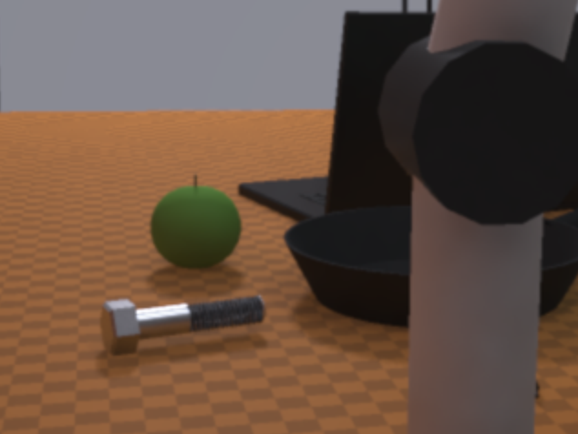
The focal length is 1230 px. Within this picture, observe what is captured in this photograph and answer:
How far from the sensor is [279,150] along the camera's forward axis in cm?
164.3

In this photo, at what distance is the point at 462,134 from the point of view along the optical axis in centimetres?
45.2

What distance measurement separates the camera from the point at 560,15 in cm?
46.3

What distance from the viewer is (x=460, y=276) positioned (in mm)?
478

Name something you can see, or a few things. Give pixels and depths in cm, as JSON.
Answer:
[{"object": "bolt", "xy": [172, 321], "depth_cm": 82.5}]

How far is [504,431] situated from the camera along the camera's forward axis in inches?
19.35

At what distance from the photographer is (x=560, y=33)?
0.466 metres

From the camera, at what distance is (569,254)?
3.139 ft

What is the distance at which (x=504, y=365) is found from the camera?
0.485 meters
